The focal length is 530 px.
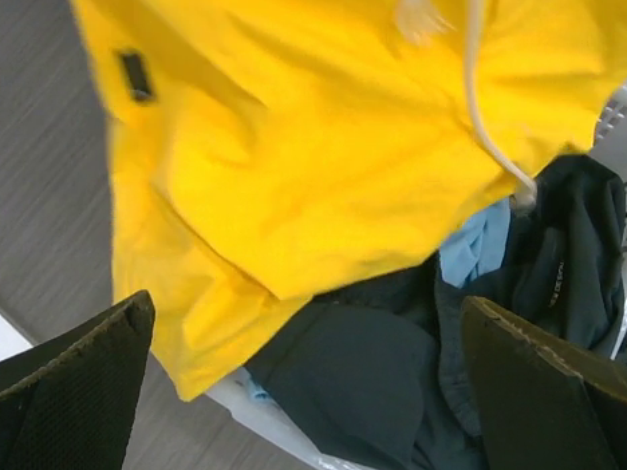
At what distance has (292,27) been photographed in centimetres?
27.3

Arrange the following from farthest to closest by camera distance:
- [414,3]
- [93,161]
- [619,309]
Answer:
[93,161]
[619,309]
[414,3]

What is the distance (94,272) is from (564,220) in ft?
1.309

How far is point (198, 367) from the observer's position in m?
0.324

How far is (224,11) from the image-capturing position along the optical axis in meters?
0.263

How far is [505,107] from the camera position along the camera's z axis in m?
0.316

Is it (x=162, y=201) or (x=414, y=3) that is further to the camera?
(x=162, y=201)

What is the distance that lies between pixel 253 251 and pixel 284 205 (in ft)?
0.104

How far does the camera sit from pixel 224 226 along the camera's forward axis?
29.8cm

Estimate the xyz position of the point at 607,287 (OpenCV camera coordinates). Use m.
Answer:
(0.197, 0.035, 0.346)

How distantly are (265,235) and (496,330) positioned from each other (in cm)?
19.2

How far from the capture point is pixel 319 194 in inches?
11.97

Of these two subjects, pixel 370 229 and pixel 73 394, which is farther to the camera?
pixel 370 229

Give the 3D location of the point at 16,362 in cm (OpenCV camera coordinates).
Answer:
(-5.4, 2.3, 9.6)

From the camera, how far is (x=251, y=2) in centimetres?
26.7

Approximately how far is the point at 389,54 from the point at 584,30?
0.391 ft

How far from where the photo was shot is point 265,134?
0.976 ft

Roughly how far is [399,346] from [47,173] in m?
0.365

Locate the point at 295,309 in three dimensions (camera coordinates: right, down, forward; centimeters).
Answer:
(-1.1, 4.7, 33.4)

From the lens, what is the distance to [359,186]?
0.304 m

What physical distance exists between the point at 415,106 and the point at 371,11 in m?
0.057

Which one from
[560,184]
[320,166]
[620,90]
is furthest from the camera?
[560,184]

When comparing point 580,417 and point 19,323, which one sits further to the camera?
point 19,323
